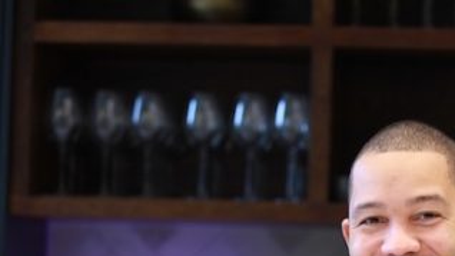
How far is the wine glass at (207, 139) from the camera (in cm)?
566.0
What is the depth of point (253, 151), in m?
5.65
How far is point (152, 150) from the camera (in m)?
5.66
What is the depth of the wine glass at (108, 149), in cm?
567.2
